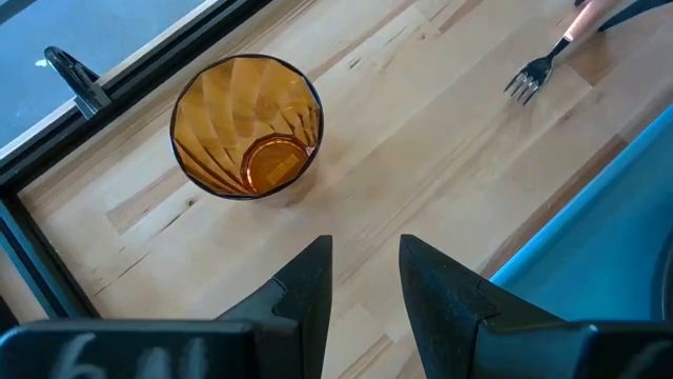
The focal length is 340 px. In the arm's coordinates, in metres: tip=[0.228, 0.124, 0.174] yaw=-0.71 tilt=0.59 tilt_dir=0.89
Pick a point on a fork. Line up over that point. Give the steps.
Fork: pixel (529, 80)
Going straight down, the gripper lands at: (355, 267)
Error right in the image ≈ 0.168 m
Error up in the image ≈ 0.173 m
Image right, in the arm's axes = (cos(yaw), sin(yaw)) = (cos(-0.71), sin(-0.71)) = (0.758, -0.652)
Image up, in the arm's axes = (-sin(yaw), cos(yaw)) = (0.652, 0.758)
Move = error right × image right + error up × image up = 0.168 × (0.758, -0.652) + 0.173 × (0.652, 0.758) = (0.240, 0.022) m
Target = tip + move = (0.228, 0.124) + (0.240, 0.022) = (0.468, 0.146) m
Length of the move = √(0.240² + 0.022²) = 0.241 m
Lined up already (within 0.02 m)? 0.241 ≥ 0.02, so no
